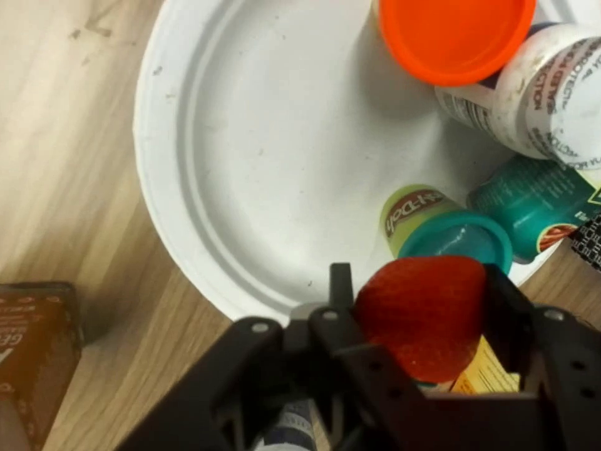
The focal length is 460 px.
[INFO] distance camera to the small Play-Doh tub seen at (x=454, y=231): 0.183 m.
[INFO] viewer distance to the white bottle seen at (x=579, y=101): 0.132 m.
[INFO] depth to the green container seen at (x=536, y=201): 0.191 m.
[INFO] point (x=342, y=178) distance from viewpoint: 0.223 m.
